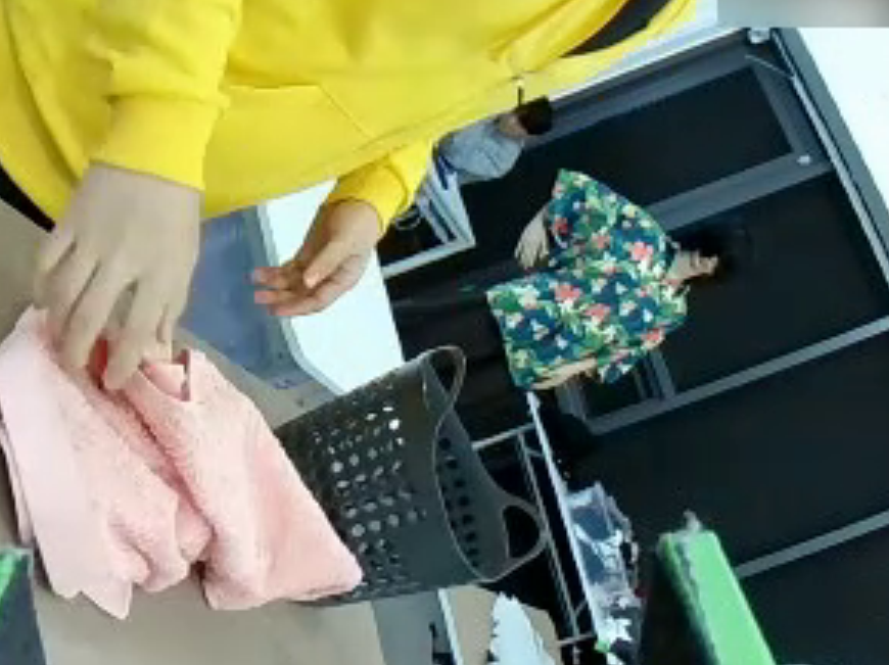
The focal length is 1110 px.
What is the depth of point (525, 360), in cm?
315.3
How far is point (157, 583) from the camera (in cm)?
79.7
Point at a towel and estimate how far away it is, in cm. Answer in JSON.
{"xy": [145, 485], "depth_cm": 78.2}
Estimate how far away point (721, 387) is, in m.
4.587
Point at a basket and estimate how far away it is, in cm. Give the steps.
Location: (384, 455)
Opposite edges: (351, 393), (444, 587)
Size in pixels = sqrt((444 - 351)^2 + (587 - 393)^2) = 215 px
Physical size: about 20.8 cm
Distance from the camera = focal length * physical size / size in pixels = 1110 * 20.8 / 215 = 107.4 cm
